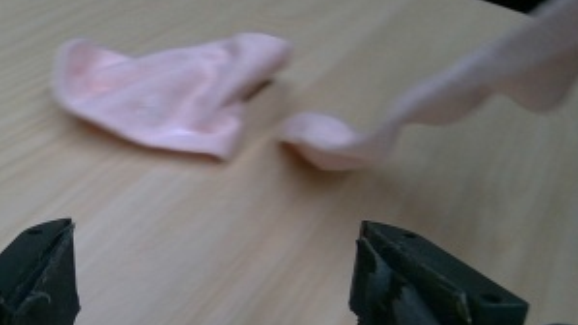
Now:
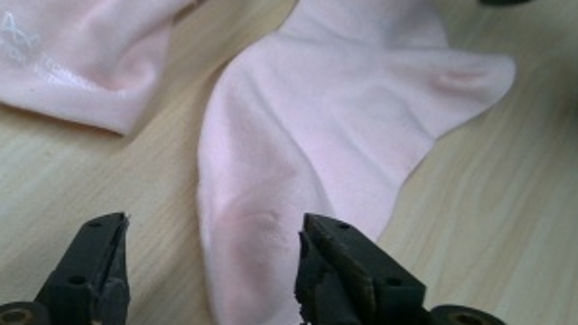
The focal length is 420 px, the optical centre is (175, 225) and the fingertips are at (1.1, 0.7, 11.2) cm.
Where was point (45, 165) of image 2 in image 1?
[173, 181]
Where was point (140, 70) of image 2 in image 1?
[227, 122]
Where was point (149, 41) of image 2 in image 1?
[232, 107]
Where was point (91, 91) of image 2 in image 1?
[198, 135]
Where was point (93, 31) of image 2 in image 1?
[197, 102]
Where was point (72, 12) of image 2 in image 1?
[183, 95]
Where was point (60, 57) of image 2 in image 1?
[178, 120]
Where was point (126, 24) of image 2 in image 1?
[217, 96]
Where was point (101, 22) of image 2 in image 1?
[201, 96]
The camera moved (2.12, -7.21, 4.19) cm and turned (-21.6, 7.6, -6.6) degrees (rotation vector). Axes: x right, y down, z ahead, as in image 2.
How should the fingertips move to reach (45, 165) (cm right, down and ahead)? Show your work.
Same point in image 1: (173, 181)
Lens distortion: small
With the camera's turn undone = (173, 181) rotated by (21.6, -7.6, 6.6) degrees = (128, 1)
Parallax in y = 1 - 165 = -164 px
Pixels from centre = 1 - 225 = -224 px
Depth = (focal length * move down - pixels from centre * move ahead) / parallax = (420 * (-7.21) - (-224) * 4.19) / (-164) = (-3028.2 - (-938.56)) / (-164) = -2089.64 / (-164) = 12.7 cm
Right of the camera = (x - centre x) * depth / focal length = (45 - 175) * 12.7 / 420 = -3.9 cm
Down from the camera = (y - centre y) * depth / focal length = (165 - 225) * 12.7 / 420 = -1.8 cm
Offset = (right, down, depth) - fingertips = (-3.9, -1.8, 12.7) - (1.1, 0.7, 11.2) = (-5.0, -2.5, 1.5) cm
Is that point where the fingertips would close? no
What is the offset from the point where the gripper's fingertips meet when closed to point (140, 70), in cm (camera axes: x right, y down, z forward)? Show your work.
Same point in image 1: (227, 122)
Lens distortion: small
With the camera's turn undone = (227, 122) rotated by (21.6, -7.6, 6.6) degrees = (199, -66)
Parallax in y = -66 - 70 = -136 px
Pixels from centre = -66 - 225 = -291 px
Depth = (focal length * move down - pixels from centre * move ahead) / parallax = (420 * (-7.21) - (-291) * 4.19) / (-136) = (-3028.2 - (-1219.29)) / (-136) = -1808.91 / (-136) = 13.3 cm
Right of the camera = (x - centre x) * depth / focal length = (140 - 175) * 13.3 / 420 = -1.1 cm
Down from the camera = (y - centre y) * depth / focal length = (70 - 225) * 13.3 / 420 = -4.9 cm
Offset = (right, down, depth) - fingertips = (-1.1, -4.9, 13.3) - (1.1, 0.7, 11.2) = (-2.2, -5.6, 2.1) cm
Is that point where the fingertips would close? no
